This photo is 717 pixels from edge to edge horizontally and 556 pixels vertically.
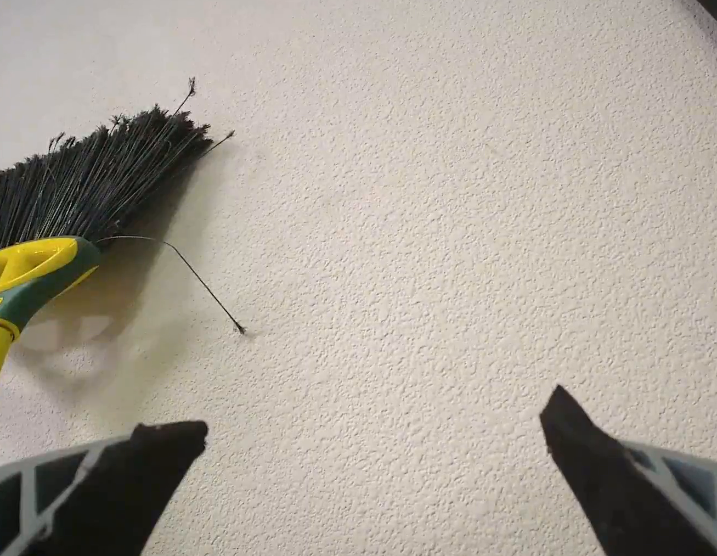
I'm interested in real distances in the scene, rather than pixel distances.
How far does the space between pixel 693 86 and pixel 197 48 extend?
52.7 centimetres

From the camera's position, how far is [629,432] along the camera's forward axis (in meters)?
0.29

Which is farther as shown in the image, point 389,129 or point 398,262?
point 389,129

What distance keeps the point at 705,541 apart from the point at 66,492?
8.6 centimetres

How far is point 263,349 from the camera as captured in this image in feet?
1.32

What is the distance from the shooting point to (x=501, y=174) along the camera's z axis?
393 mm

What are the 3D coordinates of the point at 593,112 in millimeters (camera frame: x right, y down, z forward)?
(175, -125, 386)

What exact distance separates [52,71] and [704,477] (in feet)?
3.02

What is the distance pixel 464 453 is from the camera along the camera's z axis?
31.7 cm

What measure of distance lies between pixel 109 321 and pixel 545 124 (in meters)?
0.41

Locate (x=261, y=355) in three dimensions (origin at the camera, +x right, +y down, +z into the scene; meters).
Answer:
(-0.073, 0.057, 0.401)

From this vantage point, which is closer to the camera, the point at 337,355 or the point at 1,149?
the point at 337,355

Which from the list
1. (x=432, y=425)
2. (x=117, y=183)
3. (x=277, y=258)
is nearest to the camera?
(x=432, y=425)

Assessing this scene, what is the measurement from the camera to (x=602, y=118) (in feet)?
1.25

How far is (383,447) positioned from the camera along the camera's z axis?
1.106ft

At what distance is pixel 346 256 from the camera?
413 mm

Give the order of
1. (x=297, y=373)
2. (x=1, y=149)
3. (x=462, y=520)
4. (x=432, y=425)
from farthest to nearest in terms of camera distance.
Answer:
(x=1, y=149)
(x=297, y=373)
(x=432, y=425)
(x=462, y=520)

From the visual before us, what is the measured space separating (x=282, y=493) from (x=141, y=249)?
27.9 centimetres

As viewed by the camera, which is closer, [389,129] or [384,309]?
[384,309]

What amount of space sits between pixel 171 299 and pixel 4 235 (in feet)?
0.74

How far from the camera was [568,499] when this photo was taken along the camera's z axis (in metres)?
0.28

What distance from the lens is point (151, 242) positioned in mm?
501

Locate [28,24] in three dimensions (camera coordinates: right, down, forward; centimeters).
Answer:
(-59.6, -45.9, 89.4)
